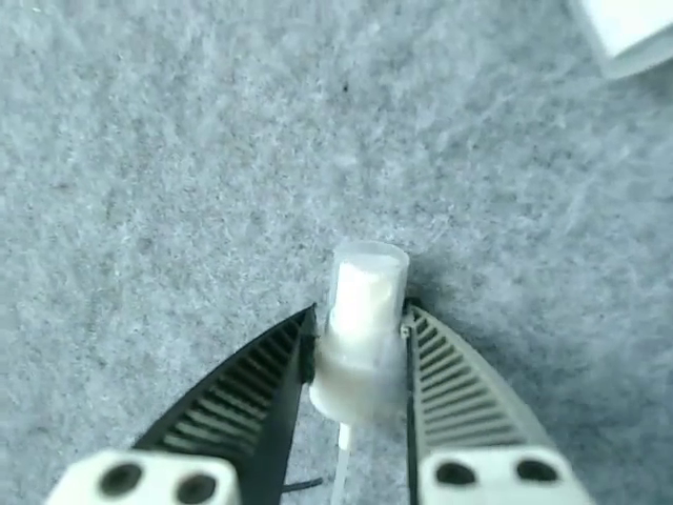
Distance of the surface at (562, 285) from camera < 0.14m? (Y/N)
Y
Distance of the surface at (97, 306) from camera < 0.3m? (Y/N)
Y
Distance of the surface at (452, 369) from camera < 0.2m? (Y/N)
Y
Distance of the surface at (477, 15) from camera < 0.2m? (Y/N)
Y
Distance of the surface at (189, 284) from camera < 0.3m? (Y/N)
Y
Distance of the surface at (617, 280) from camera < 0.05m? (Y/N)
N
